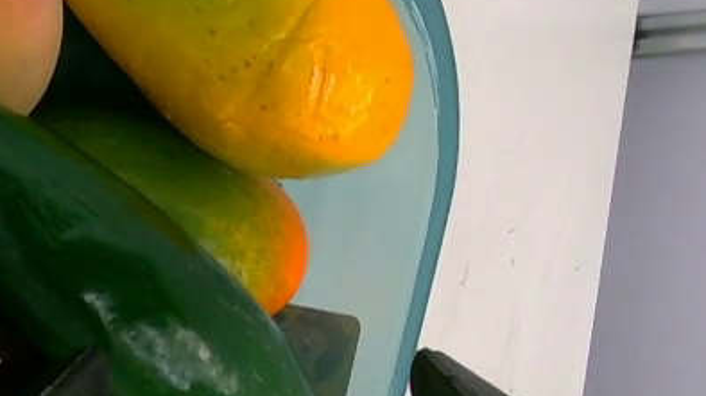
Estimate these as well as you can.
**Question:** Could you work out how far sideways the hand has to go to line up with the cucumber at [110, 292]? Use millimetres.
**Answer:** 33 to the left

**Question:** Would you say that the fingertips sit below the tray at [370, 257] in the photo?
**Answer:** yes

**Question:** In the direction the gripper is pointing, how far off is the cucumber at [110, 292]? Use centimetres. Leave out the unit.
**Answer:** 1.2

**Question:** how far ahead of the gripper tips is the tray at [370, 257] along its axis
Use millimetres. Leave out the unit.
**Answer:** 88

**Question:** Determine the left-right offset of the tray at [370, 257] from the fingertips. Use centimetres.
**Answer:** 3.6 to the right

